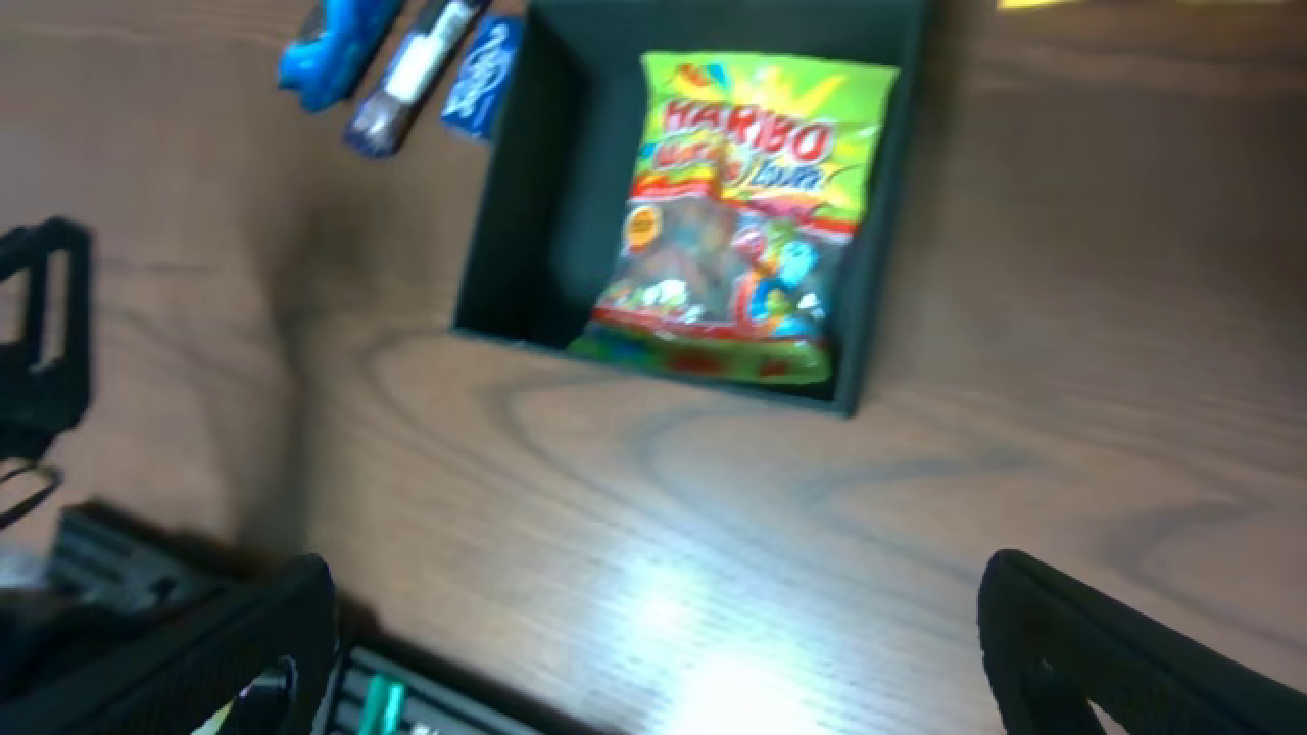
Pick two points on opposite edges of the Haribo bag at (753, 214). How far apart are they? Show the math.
True size: about 12.3 cm
Endpoints: (632, 188), (850, 236)
Size in the image = sqrt((850 - 632)^2 + (236 - 188)^2) = 223 px
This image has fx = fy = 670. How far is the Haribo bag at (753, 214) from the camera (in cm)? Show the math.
Distance = focal length * true size / size in the image = 670 * 12.3 / 223 = 37.0 cm
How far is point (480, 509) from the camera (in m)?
0.409
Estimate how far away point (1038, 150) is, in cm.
32.5
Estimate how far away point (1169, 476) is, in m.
0.293
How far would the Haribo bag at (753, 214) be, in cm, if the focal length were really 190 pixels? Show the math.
Distance = focal length * true size / size in the image = 190 * 12.3 / 223 = 10.5 cm
